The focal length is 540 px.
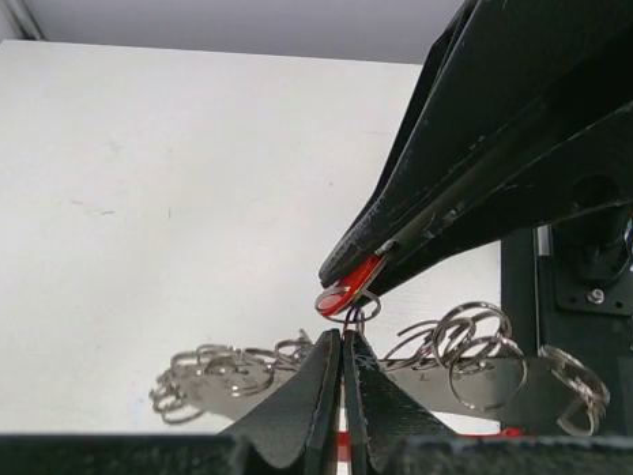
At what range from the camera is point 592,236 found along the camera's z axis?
0.475 meters

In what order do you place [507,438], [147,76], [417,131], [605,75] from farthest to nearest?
[147,76]
[417,131]
[605,75]
[507,438]

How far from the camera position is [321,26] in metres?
0.749

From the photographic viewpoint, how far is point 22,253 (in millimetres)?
556

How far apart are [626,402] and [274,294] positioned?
0.317 meters

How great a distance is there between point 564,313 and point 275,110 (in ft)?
1.321

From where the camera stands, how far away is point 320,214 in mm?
558

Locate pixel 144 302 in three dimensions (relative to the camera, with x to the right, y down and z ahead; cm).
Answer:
(-16.1, 6.2, 50.9)

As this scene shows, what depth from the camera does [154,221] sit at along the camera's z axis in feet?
1.872

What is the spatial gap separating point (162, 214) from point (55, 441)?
56.1cm

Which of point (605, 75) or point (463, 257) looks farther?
point (463, 257)

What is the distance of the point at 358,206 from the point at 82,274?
28.4 centimetres

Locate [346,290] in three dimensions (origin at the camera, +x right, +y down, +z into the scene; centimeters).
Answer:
(0.8, 1.5, 14.7)

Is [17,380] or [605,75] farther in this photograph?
[17,380]

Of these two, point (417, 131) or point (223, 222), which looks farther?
point (223, 222)

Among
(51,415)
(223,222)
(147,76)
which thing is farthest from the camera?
(147,76)

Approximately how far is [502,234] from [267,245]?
43.2 centimetres

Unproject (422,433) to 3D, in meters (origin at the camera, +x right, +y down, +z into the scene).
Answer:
(0.016, 0.029, 0.076)

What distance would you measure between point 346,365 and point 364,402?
25mm

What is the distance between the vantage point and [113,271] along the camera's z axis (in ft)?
1.753

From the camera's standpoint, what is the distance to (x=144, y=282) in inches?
20.61

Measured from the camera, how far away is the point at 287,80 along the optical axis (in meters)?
0.697

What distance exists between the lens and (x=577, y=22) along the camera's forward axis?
81 mm
